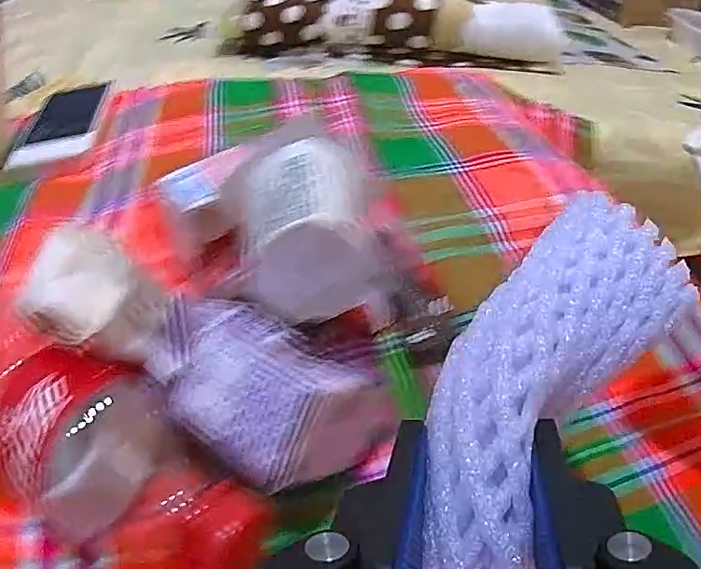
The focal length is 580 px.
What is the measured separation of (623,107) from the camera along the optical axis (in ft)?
2.31

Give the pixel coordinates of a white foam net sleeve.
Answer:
(544,325)

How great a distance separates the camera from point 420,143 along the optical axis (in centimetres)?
39.8

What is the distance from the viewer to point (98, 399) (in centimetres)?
16.4

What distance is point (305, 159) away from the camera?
23.4 centimetres

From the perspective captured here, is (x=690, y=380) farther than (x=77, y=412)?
Yes

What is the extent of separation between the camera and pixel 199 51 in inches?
32.10

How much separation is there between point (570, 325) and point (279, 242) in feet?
0.38

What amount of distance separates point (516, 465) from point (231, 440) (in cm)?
10.2

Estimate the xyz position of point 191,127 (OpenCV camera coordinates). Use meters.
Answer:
(-0.124, -0.116, 0.413)

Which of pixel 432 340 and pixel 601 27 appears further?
pixel 601 27

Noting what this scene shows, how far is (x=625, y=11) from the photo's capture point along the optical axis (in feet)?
3.63

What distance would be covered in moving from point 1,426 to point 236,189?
14.1cm

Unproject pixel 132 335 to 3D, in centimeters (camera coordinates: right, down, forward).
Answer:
(-7.7, 1.7, 19.1)

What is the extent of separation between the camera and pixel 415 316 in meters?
0.26

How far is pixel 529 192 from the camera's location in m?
0.35

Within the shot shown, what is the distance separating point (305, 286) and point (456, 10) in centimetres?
68.0

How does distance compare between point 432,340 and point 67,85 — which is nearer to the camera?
point 432,340
